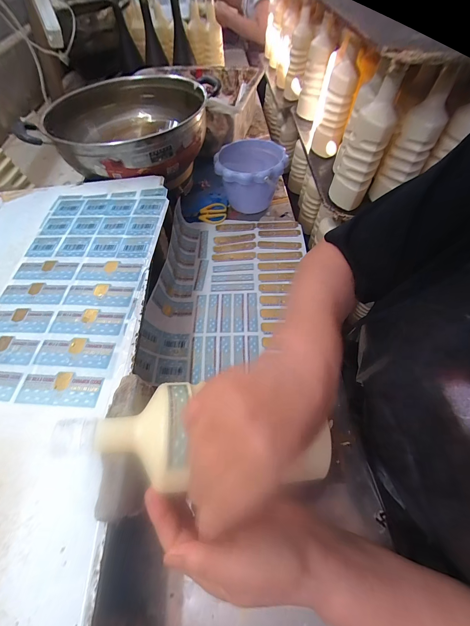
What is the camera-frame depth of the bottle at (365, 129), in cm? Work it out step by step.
Opposite edges: (401, 65), (337, 207)
Actual size parallel to the image plane ~ 31.1 cm
Apparent size = sqrt((401 - 337)**2 + (207 - 65)**2) = 156 px
Focal length ~ 270 px
Distance = focal length * actual size / apparent size = 270 * 31.1 / 156 = 53.8 cm
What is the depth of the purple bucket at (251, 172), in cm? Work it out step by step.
Opposite edges: (251, 138), (251, 214)
Actual size parallel to the image plane ~ 18.1 cm
Apparent size = 214 - 138 = 76 px
Distance = focal length * actual size / apparent size = 270 * 18.1 / 76 = 64.3 cm
